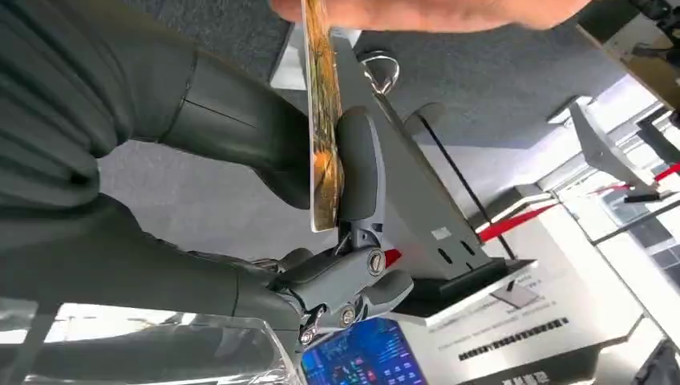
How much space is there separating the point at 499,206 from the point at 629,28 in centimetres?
325.1

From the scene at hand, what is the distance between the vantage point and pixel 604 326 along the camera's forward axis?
4400 mm

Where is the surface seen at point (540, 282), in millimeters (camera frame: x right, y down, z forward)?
(2878, 1263, 4951)

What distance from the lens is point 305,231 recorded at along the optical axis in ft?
9.548

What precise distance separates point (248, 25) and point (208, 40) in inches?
5.36

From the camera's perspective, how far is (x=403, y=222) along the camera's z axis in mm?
931

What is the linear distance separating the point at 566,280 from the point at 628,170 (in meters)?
2.540

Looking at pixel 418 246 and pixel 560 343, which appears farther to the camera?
pixel 560 343

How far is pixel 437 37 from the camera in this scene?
61.83 inches

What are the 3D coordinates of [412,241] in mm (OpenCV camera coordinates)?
(190, 122, 919)

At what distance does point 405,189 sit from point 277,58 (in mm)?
687

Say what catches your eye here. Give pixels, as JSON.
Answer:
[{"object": "orange-patterned card", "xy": [322, 121]}]

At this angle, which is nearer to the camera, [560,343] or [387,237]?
[387,237]

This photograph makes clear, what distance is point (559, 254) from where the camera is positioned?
4.805 meters

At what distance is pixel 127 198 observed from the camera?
1593mm

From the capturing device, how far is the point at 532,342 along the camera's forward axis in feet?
16.538

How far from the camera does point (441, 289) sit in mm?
797
